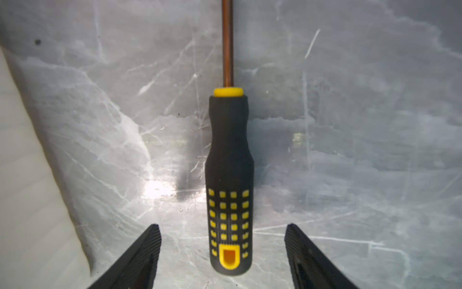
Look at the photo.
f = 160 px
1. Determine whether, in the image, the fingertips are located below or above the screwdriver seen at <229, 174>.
below
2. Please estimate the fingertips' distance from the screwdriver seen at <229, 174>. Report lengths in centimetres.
about 4.3 centimetres
